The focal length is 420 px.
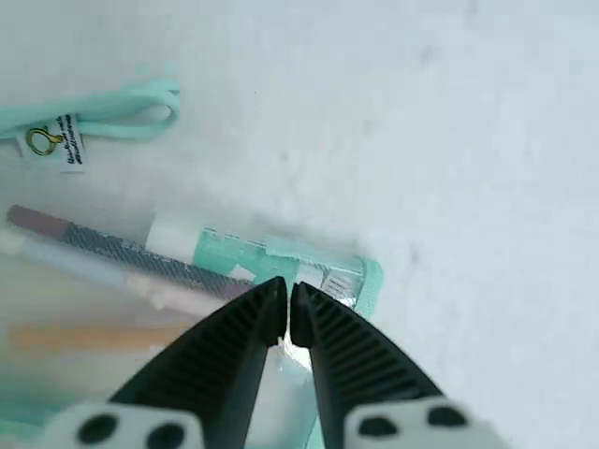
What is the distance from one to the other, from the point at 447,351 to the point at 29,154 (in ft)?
0.772

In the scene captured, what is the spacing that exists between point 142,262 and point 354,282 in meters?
0.099

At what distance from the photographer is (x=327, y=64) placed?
0.699 ft

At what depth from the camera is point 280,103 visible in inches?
8.38

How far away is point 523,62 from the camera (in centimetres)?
22.2

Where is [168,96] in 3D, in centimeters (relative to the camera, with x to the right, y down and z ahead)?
(-6.6, -6.0, 20.0)

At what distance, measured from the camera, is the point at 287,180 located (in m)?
0.217

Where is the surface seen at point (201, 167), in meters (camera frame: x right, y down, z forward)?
(-0.054, -0.029, 0.212)

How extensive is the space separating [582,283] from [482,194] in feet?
0.258

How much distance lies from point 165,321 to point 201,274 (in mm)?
40

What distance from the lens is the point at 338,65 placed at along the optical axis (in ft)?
0.701

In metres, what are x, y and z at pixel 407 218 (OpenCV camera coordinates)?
(0.053, -0.003, 0.224)

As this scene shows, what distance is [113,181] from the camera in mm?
207

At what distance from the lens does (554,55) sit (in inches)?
8.81

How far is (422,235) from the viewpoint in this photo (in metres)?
0.226

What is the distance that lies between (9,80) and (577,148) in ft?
0.954

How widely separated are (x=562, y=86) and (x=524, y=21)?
40 mm

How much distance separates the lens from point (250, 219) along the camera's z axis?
21.6 centimetres
